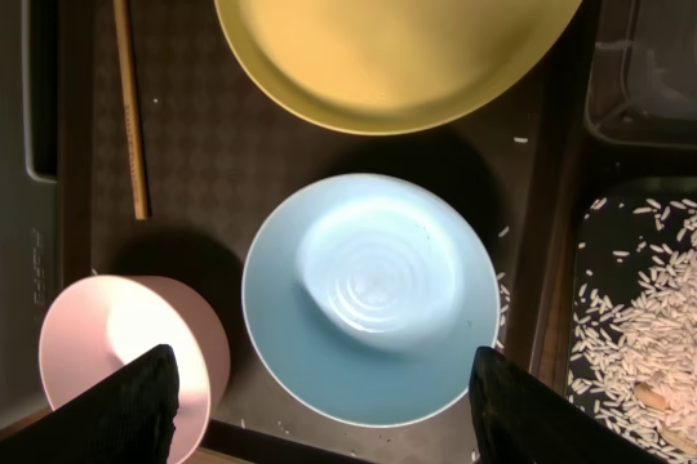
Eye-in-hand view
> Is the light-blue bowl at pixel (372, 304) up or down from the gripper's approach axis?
down
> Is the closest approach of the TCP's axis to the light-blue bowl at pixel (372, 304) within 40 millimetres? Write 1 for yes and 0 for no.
0
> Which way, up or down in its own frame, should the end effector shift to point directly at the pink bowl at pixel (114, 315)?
down
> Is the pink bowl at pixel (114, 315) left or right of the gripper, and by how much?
left by 143 millimetres
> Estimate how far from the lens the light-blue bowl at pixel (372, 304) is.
239 millimetres
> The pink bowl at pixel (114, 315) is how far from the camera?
288 millimetres
